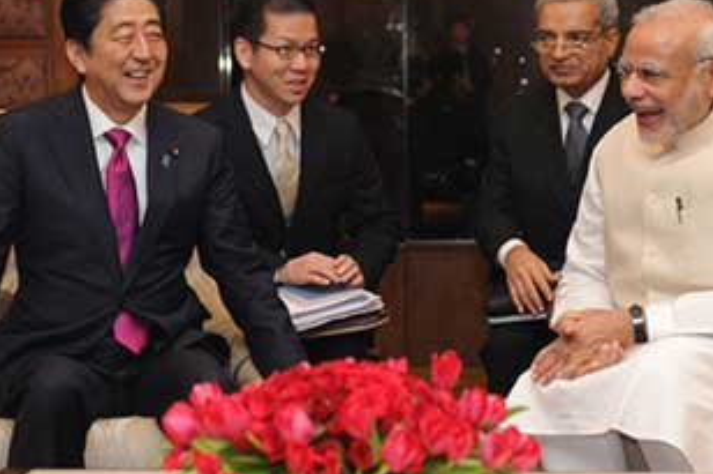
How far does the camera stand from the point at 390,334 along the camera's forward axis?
793 cm

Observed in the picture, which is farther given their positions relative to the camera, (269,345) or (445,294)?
(445,294)

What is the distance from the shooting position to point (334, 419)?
251cm

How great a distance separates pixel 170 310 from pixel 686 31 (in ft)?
4.26

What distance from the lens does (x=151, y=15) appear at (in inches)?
159

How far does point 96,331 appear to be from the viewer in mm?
3953

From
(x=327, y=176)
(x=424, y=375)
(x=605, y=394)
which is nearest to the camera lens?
(x=605, y=394)

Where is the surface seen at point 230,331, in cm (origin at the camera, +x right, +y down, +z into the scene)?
(-31, 23, 440)

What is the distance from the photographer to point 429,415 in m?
2.50

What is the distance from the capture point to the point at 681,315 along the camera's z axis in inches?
148

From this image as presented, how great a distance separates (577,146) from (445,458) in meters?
2.20

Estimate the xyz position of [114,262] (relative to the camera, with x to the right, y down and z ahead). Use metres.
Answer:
(-0.54, 0.06, 3.99)

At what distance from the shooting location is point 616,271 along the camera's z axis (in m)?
4.02

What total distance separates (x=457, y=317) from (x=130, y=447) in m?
4.41

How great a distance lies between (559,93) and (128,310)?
133 cm

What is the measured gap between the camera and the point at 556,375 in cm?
376

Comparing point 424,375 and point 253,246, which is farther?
point 424,375

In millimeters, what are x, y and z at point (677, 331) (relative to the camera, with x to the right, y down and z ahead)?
(663, 196, 3742)

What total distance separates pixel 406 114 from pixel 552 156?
363cm

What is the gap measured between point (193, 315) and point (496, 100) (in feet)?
14.1

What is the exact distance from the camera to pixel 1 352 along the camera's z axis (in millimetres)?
3962

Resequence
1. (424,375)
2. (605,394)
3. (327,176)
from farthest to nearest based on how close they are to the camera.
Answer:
(424,375) → (327,176) → (605,394)

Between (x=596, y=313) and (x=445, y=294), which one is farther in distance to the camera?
(x=445, y=294)
